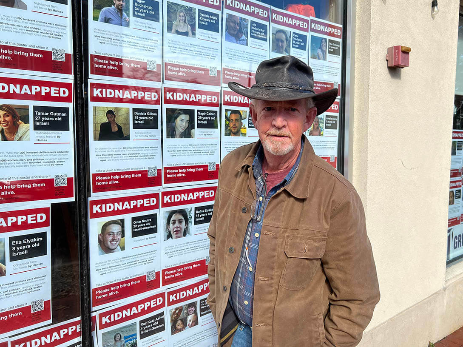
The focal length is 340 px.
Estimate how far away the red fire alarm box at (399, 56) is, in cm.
278.1
